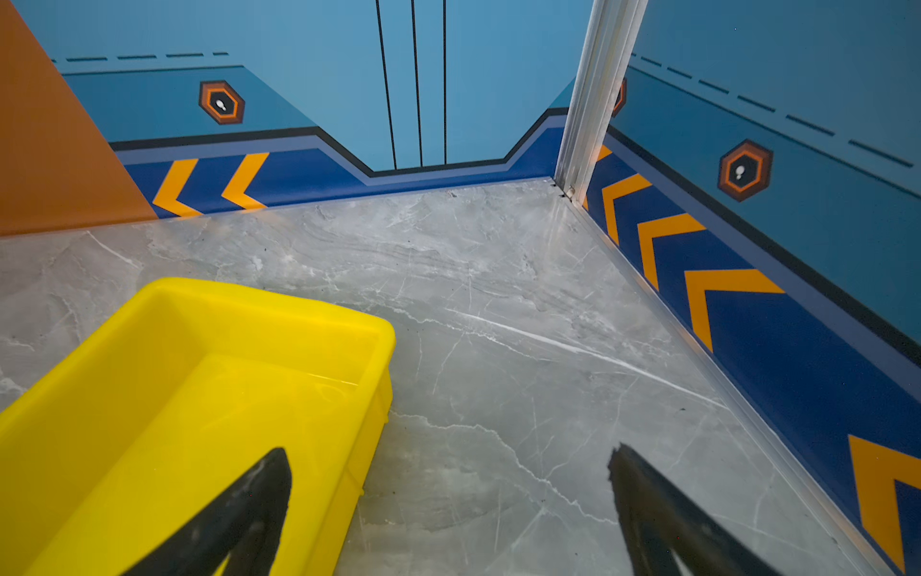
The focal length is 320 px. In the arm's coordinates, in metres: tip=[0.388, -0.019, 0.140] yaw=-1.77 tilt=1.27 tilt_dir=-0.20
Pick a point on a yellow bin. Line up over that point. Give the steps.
Yellow bin: at (218, 373)
Spot straight below the gripper: (447, 549)
Gap right in the image ≈ -0.179 m
Gap up in the image ≈ 0.105 m
Image right, in the arm's axes = (cos(yaw), sin(yaw)) = (cos(-1.77), sin(-1.77)) = (-0.198, -0.980)
Image up, in the arm's axes = (-sin(yaw), cos(yaw)) = (0.980, -0.198)
Move = gap right · image right + gap up · image up = -0.179 · (-0.198, -0.980) + 0.105 · (0.980, -0.198) = (0.138, 0.155) m
Goal = tip + move = (0.388, -0.019) + (0.138, 0.155) = (0.526, 0.136) m
Length of the move = √(0.138² + 0.155²) = 0.208 m
Lined up before moving (within 0.02 m)? 0.208 ≥ 0.02, so no
